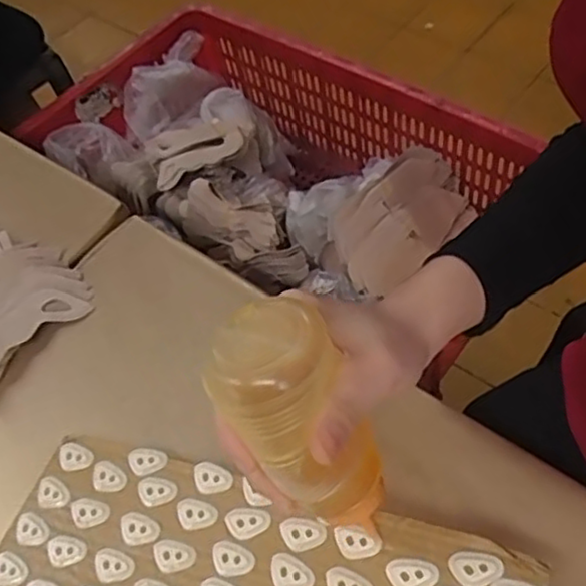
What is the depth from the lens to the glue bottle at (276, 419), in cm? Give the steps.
Edge pixels: (254, 302), (371, 534)
Physical size across the line of sight ≈ 10.8 cm
Size in pixels = sqrt((371 - 254)^2 + (534 - 302)^2) = 260 px
Focal length ≈ 680 px
Distance = focal length * physical size / size in pixels = 680 * 10.8 / 260 = 28.2 cm
